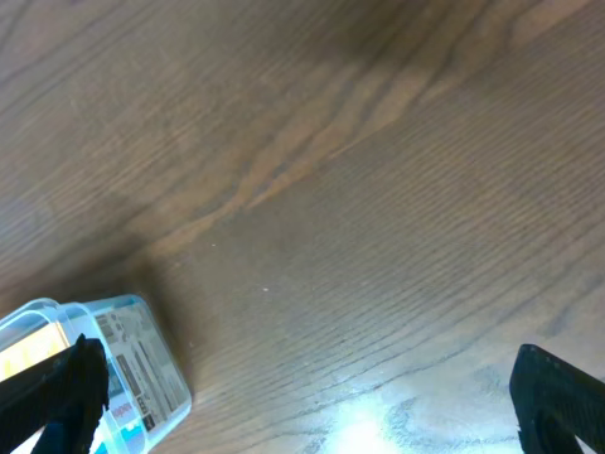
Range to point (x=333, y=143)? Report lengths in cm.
30.3cm

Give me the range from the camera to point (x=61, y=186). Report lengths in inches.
14.7in

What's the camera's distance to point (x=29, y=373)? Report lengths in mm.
74mm

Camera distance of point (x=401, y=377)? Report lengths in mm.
293mm

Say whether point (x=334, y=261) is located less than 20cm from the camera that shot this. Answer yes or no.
No

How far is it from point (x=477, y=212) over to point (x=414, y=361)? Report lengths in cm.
11.4cm

